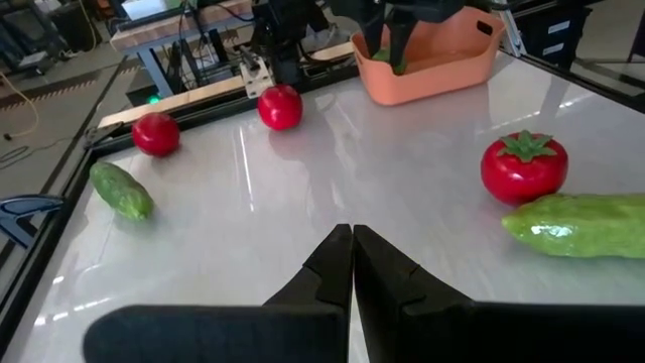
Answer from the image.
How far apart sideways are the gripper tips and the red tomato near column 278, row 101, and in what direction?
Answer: Left by 7.8 cm.
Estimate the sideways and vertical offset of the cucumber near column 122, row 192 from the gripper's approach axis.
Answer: Left by 25.9 cm, down by 8.9 cm.
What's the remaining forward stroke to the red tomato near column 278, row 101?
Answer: Approx. 38.6 cm.
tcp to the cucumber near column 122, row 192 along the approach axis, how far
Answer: Approx. 27.2 cm.
